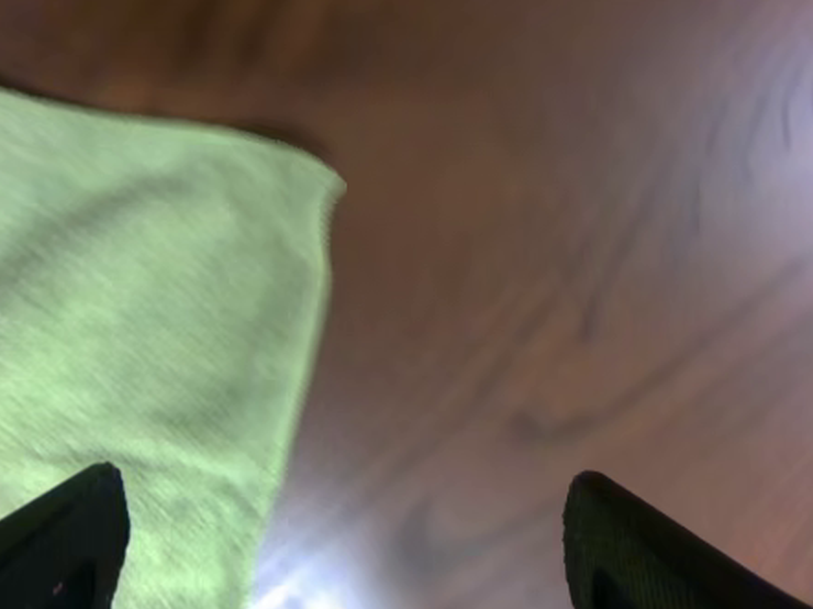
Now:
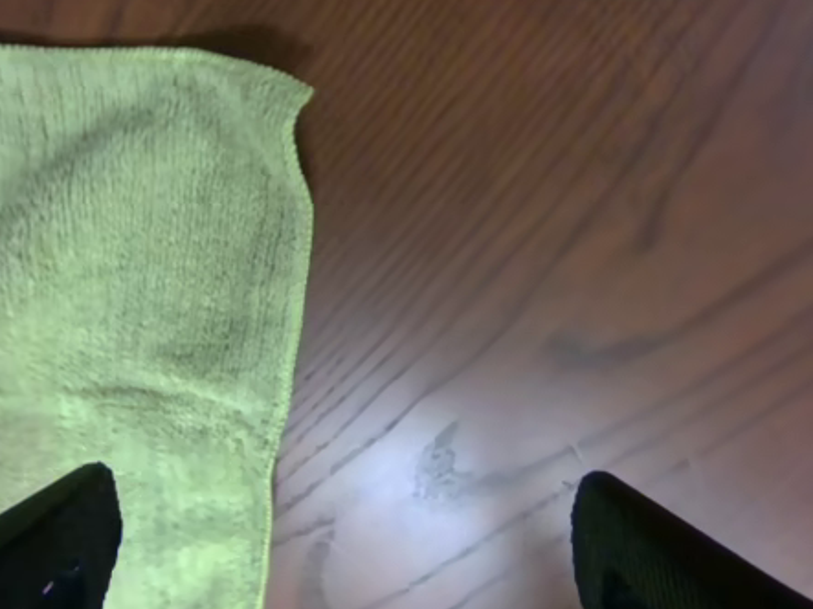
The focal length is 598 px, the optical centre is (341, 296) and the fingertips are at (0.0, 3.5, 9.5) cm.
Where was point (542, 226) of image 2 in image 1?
[507, 318]
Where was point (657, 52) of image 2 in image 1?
[590, 187]
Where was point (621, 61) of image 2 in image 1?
[564, 191]
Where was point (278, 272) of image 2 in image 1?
[287, 342]
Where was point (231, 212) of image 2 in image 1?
[247, 285]
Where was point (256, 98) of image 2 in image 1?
[287, 182]
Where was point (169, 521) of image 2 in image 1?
out of view
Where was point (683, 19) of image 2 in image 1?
[606, 165]
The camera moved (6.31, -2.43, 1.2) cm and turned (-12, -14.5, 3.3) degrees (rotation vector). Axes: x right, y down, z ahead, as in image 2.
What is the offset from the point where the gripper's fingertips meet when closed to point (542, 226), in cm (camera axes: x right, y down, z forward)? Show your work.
In image 1: (507, 318)
Lens distortion: small
With the camera's turn undone = (507, 318) rotated by (12, 14.5, -3.3) degrees = (689, 171)
Parallax in x = 689 - 542 = 147 px
Pixels from centre = 689 - 341 = 348 px
Depth = (focal length * move right - pixels from centre * move ahead) / parallax = (598 * 6.31 - 348 * 1.2) / 147 = (3773.38 - 417.6) / 147 = 3355.78 / 147 = 22.8 cm
Right of the camera = (x - centre x) * depth / focal length = (542 - 341) * 22.8 / 598 = 7.7 cm
Down from the camera = (y - centre y) * depth / focal length = (226 - 296) * 22.8 / 598 = -2.7 cm
Offset = (right, down, depth) - fingertips = (7.7, -2.7, 22.8) - (0.0, 3.5, 9.5) = (7.7, -6.2, 13.3) cm
Between the fingers? no
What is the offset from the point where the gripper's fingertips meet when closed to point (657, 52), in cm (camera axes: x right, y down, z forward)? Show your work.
In image 1: (590, 187)
Lens distortion: small
With the camera's turn undone = (590, 187) rotated by (12, 14.5, -3.3) degrees = (809, -4)
Parallax in x = 809 - 657 = 152 px
Pixels from centre = 809 - 341 = 468 px
Depth = (focal length * move right - pixels from centre * move ahead) / parallax = (598 * 6.31 - 468 * 1.2) / 152 = (3773.38 - 561.6) / 152 = 3211.78 / 152 = 21.1 cm
Right of the camera ≈ 11.3 cm
Down from the camera ≈ -8.7 cm
Offset = (right, down, depth) - fingertips = (11.3, -8.7, 21.1) - (0.0, 3.5, 9.5) = (11.3, -12.2, 11.6) cm
Between the fingers? no
